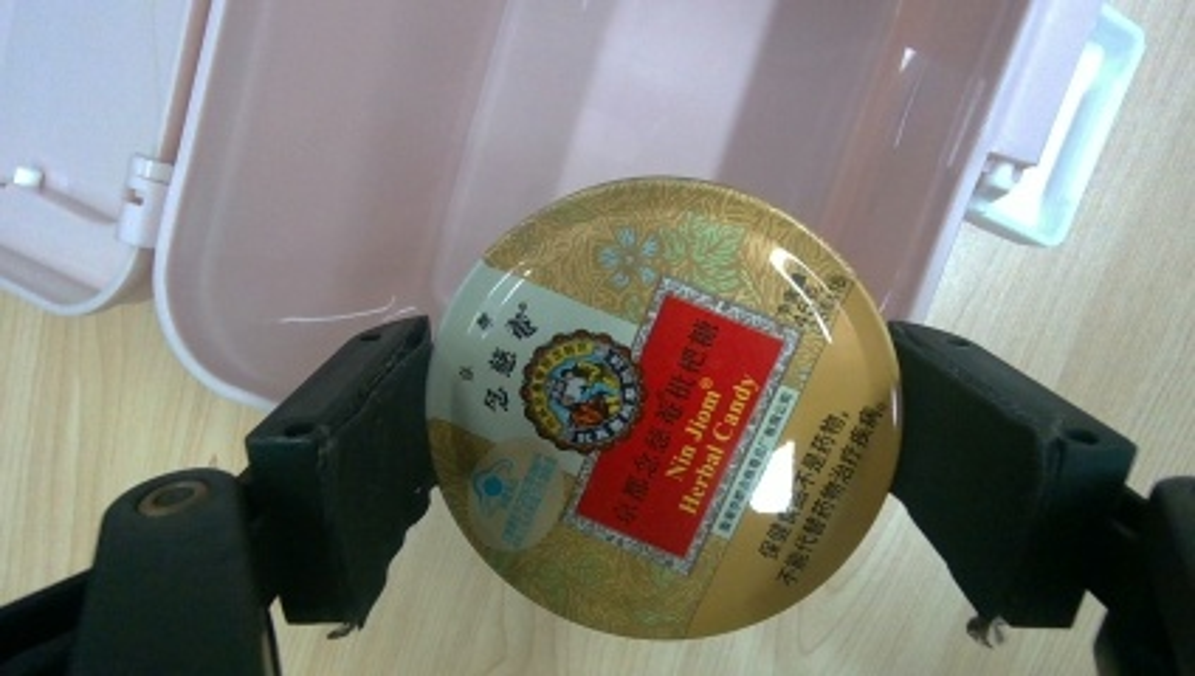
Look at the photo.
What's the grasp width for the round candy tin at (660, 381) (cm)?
About 6.7 cm

